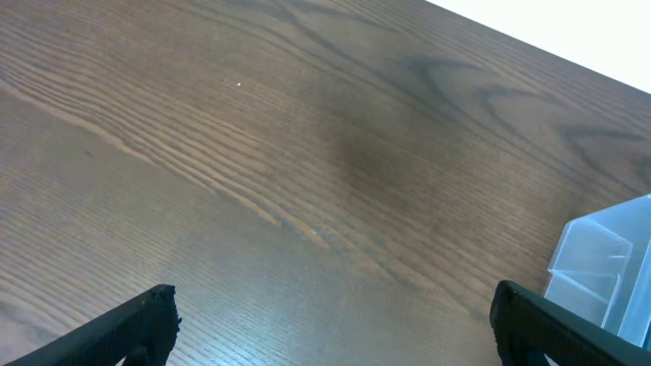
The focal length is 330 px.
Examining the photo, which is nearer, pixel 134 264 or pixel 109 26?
pixel 134 264

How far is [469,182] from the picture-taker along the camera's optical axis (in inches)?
15.04

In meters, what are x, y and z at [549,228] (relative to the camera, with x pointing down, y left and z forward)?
(0.051, -0.254, 0.374)

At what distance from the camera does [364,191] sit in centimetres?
37.2

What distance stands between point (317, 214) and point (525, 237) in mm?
235

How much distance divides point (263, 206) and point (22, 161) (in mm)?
269

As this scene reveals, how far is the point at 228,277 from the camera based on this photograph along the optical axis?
0.341 meters

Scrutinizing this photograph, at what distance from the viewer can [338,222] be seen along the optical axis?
36.2 cm

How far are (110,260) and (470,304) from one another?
0.379 metres

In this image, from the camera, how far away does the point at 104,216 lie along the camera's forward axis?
34.9 centimetres

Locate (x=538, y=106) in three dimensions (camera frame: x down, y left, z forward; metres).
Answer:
(-0.098, -0.266, 0.412)

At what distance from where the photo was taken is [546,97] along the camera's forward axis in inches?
16.39

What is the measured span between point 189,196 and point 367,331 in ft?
0.775

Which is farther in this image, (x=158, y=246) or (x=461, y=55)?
(x=461, y=55)

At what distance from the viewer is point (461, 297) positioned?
35.0 centimetres

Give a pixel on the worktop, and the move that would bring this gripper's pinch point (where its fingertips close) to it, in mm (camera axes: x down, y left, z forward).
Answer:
[254, 153], offset (-69, 82, 281)

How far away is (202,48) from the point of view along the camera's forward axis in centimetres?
40.5

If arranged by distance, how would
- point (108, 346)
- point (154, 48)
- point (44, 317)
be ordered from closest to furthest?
point (108, 346), point (44, 317), point (154, 48)
